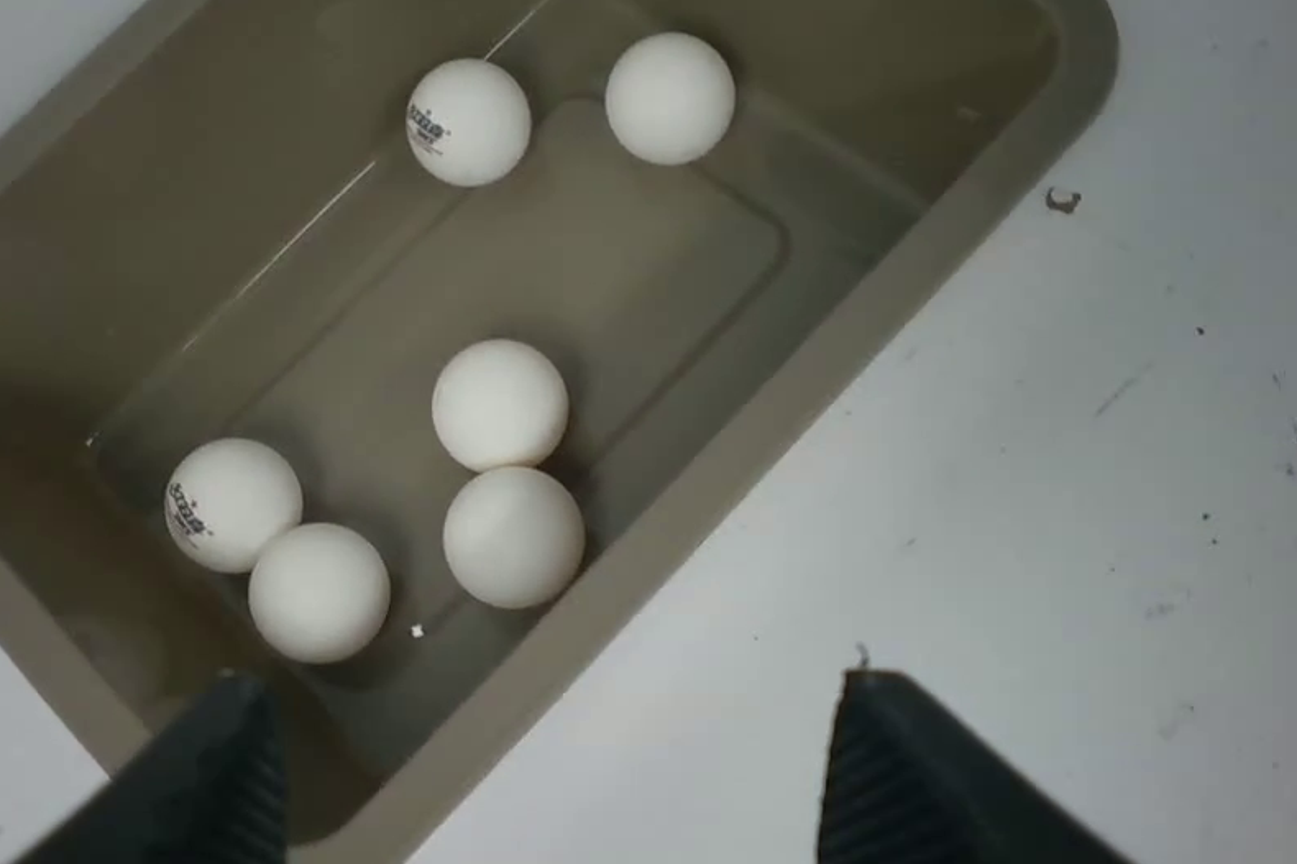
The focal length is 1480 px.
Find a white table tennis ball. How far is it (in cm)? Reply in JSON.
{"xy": [667, 84], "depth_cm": 45.6}
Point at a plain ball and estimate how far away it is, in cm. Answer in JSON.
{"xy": [514, 519], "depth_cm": 40.5}
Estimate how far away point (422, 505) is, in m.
0.45
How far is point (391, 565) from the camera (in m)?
0.45
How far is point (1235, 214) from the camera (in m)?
0.46
